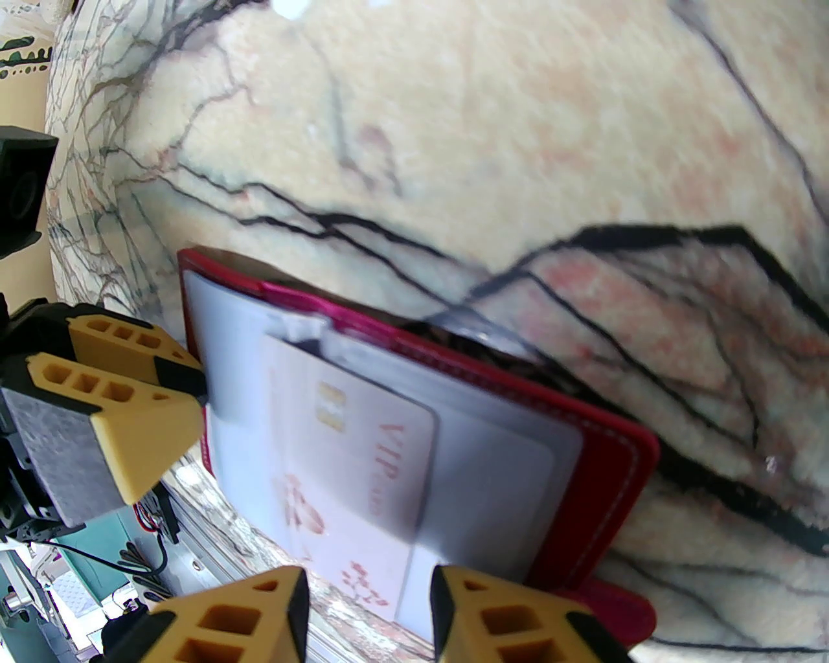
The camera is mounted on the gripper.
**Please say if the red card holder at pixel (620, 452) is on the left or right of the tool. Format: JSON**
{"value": "right"}

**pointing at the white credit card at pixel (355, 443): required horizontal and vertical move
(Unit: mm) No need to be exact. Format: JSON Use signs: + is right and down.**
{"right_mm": -7, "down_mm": -15}

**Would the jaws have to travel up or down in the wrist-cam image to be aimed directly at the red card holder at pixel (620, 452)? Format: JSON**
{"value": "up"}

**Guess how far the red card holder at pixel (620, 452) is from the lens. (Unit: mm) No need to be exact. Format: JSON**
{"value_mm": 64}

